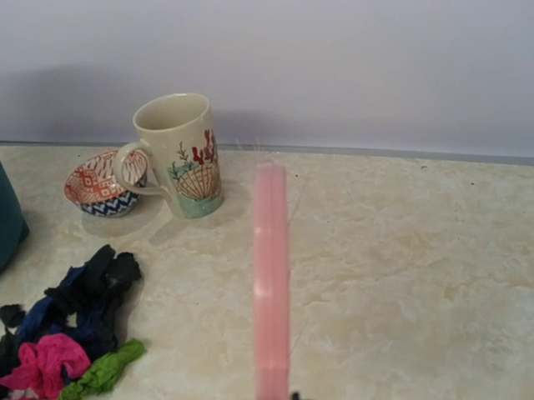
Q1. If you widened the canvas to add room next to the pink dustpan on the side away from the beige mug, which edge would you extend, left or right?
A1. right

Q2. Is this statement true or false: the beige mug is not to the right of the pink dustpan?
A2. true

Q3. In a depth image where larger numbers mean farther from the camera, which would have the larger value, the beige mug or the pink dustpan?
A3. the beige mug

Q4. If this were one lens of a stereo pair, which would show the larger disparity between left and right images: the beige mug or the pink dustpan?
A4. the pink dustpan

